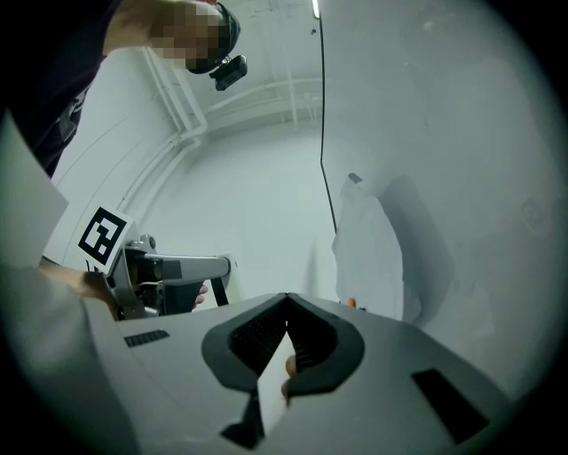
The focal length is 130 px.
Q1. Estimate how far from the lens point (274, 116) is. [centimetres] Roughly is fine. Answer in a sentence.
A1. From the viewpoint of this photo, point (274, 116) is 193cm away.

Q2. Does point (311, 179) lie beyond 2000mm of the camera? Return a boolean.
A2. False

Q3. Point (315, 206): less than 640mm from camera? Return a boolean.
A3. False

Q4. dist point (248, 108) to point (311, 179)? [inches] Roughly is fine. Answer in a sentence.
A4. The direct distance between point (248, 108) and point (311, 179) works out to 66in.

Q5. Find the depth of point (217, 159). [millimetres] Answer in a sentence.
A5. From the viewpoint of this photo, point (217, 159) is 1584mm away.

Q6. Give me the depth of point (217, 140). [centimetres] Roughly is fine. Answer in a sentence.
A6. Point (217, 140) has a depth from the camera of 206cm.

